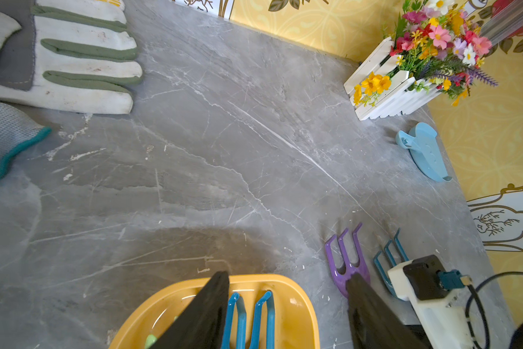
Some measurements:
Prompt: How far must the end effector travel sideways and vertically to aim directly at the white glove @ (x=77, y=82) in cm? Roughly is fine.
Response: Go 23 centimetres left and 7 centimetres up.

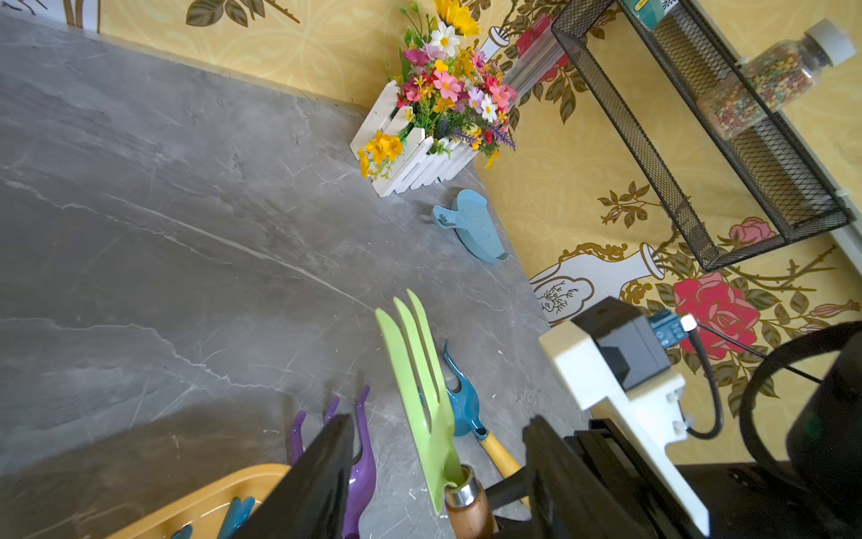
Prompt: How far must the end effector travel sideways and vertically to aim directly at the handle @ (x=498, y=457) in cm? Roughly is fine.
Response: Go 8 centimetres right and 27 centimetres down.

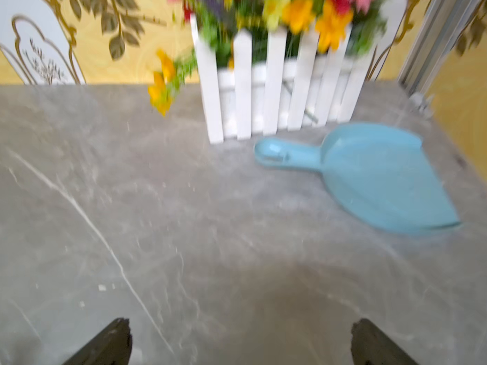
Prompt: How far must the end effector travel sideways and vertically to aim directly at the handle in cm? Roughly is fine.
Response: Go 4 centimetres right and 1 centimetre up.

